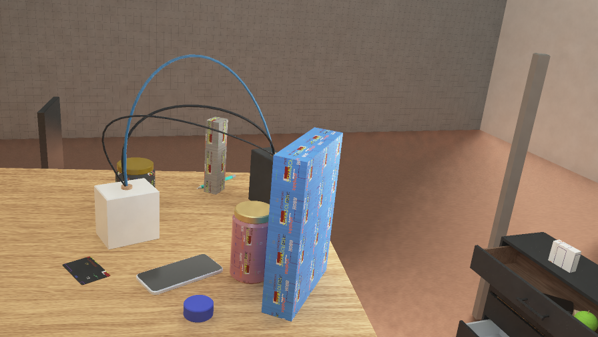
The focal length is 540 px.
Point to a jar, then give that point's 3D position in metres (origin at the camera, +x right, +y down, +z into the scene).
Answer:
[249, 241], at (-0.089, 0.130, 0.967)

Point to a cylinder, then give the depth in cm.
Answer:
[198,308], 88.1 cm

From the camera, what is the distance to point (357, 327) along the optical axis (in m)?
0.909

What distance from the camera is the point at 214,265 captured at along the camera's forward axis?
1.039m

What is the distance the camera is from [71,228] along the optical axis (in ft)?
3.747

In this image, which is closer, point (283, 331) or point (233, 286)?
point (283, 331)

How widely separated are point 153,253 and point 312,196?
0.394 m

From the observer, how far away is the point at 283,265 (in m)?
0.878

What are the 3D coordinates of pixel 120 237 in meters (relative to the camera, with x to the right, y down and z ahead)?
(-0.355, 0.137, 1.077)

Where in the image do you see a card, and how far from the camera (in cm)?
(86, 270), 99.6 cm

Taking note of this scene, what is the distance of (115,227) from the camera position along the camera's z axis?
1.063m

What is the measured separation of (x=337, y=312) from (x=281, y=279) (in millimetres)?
131

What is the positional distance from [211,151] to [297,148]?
521 mm

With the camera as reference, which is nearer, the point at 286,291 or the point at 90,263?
the point at 286,291

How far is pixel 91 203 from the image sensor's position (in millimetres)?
1263

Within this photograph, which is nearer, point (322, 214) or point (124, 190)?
point (322, 214)

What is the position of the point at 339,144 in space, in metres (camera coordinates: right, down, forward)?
(0.072, -0.042, 0.970)

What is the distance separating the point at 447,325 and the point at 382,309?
286 mm

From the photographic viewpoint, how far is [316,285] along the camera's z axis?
1018 mm

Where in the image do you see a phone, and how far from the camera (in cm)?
(178, 274), 99.7 cm

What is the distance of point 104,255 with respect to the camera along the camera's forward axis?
1.053m
